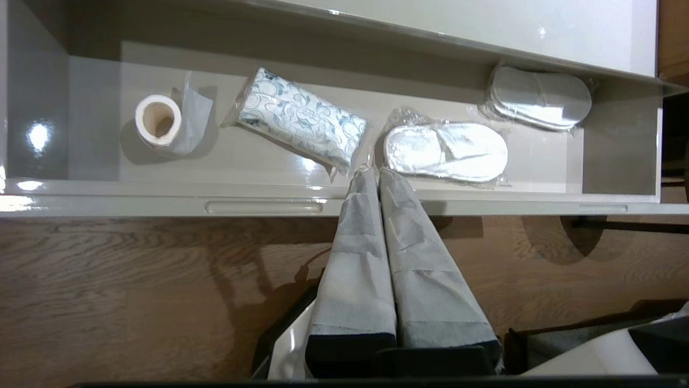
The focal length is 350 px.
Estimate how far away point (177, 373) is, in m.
0.894
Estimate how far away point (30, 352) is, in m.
0.797
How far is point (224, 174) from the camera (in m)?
0.559
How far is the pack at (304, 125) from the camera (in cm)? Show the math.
True size ≈ 20.3 cm
Edge pixels: (238, 94), (355, 150)
Size in the image = √((355 − 238)² + (150 − 94)²) = 130 px
Depth = focal length × true size ÷ size in the image = 350 × 20.3 ÷ 130 = 54.7 cm
